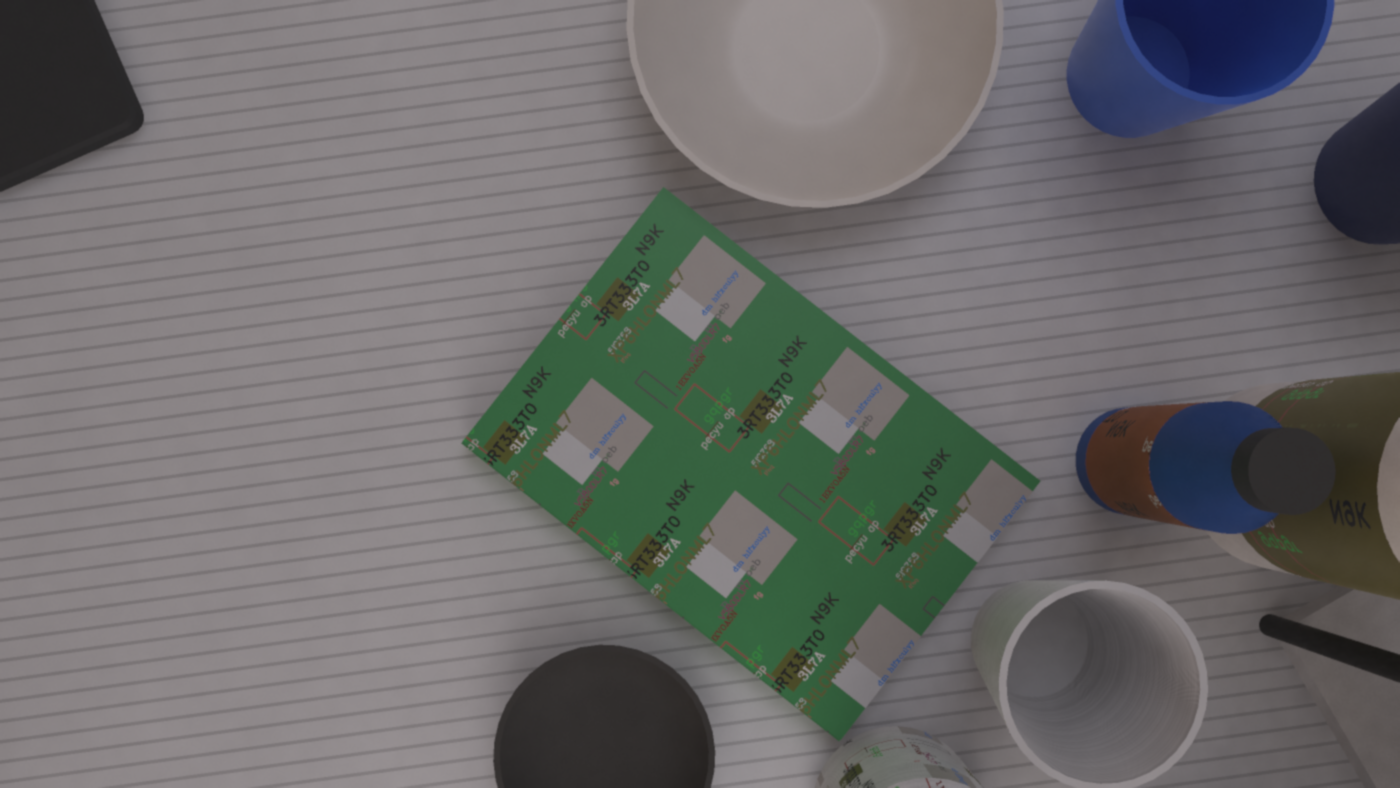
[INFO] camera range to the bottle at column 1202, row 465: 428 mm
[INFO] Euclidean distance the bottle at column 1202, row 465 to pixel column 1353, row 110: 243 mm
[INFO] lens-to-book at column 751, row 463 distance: 534 mm
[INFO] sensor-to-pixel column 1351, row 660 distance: 471 mm
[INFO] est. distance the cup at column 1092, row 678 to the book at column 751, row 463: 184 mm
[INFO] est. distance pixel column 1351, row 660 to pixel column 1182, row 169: 234 mm
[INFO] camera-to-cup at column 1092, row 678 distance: 530 mm
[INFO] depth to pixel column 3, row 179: 544 mm
